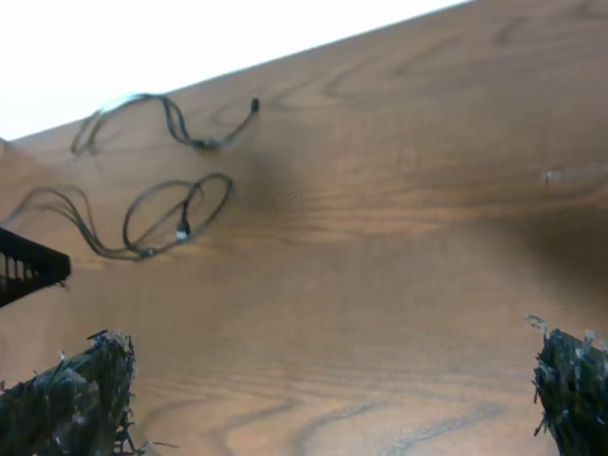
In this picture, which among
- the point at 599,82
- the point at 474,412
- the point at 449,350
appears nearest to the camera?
the point at 474,412

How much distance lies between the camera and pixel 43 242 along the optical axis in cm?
73.7

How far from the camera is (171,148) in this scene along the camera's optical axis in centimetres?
70.0

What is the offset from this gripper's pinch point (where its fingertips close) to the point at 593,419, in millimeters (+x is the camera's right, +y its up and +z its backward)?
(53, -4, 17)

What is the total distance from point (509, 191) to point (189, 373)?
0.420m

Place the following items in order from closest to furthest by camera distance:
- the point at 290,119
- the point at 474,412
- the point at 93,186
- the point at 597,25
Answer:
1. the point at 474,412
2. the point at 597,25
3. the point at 290,119
4. the point at 93,186

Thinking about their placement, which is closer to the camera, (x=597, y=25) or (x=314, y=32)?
(x=597, y=25)

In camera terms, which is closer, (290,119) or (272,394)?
(272,394)

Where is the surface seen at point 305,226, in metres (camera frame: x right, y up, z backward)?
(0.003, 0.003, -0.518)

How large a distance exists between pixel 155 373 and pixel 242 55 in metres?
0.506

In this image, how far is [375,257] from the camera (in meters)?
0.460

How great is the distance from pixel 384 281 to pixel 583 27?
391mm

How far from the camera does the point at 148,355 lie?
534 millimetres

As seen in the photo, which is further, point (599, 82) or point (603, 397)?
point (599, 82)

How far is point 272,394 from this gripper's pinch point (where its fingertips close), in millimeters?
378

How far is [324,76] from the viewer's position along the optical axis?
621mm

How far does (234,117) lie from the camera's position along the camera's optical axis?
668 mm

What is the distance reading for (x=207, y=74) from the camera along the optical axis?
2.408 feet

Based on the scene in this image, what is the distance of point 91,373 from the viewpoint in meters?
0.084

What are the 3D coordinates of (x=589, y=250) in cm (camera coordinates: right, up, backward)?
(26.8, -2.1, -37.0)

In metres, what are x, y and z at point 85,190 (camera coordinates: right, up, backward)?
(-0.391, 0.067, -0.753)

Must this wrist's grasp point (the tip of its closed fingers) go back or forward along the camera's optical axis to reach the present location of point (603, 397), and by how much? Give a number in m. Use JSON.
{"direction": "back", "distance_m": 0.024}

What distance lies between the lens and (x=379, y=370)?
0.406 meters

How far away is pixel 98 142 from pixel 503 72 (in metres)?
0.714

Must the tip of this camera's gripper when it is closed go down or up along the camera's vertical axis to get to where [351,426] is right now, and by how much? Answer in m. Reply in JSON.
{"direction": "down", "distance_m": 0.157}

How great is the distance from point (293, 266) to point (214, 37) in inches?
16.18

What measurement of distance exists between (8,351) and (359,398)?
0.567m
